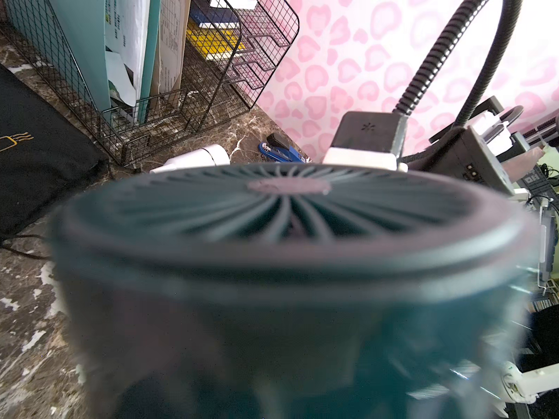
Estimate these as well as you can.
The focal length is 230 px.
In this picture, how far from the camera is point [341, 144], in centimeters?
10.8 cm
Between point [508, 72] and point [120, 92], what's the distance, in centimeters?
80.4 cm
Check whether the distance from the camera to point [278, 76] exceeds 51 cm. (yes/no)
Yes
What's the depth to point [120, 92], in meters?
0.365 m
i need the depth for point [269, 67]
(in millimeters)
632 mm
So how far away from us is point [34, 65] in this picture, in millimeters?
412 mm
